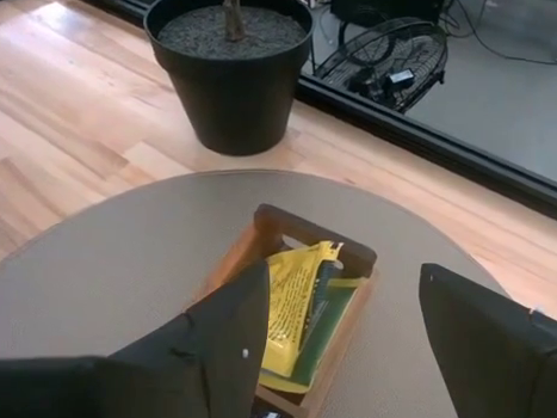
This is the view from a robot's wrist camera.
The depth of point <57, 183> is 315 mm.
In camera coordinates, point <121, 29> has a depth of 470 mm.
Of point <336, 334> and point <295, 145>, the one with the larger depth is point <295, 145>.
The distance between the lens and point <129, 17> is 476 mm.
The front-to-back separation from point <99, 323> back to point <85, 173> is 79 mm.
